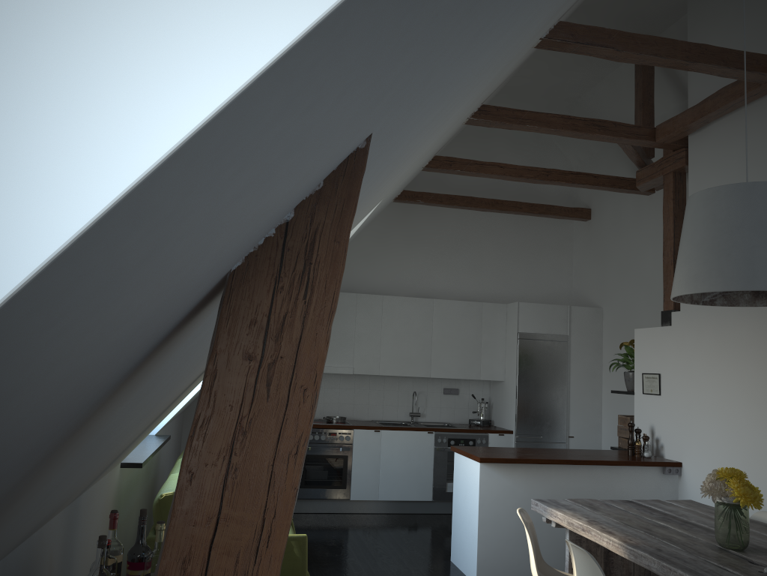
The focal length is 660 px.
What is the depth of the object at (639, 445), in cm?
549.3
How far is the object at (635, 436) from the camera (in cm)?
558.2
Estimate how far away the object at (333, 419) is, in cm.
742.1
